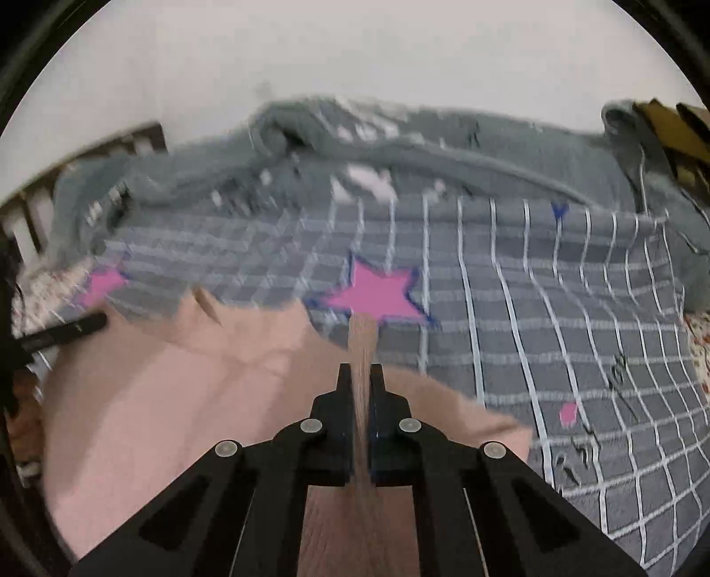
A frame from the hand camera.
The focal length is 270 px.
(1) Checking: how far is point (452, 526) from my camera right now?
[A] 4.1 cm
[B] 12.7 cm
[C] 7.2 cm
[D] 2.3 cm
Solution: [A] 4.1 cm
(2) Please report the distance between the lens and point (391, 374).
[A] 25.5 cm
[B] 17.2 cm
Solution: [B] 17.2 cm
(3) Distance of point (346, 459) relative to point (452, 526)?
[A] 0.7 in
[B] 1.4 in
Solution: [B] 1.4 in
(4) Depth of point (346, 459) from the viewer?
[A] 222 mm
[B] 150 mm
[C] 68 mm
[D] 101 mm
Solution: [C] 68 mm
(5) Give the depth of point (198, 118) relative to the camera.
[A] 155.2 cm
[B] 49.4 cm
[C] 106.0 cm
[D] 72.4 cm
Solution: [D] 72.4 cm
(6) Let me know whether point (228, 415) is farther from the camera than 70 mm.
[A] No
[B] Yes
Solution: [B] Yes
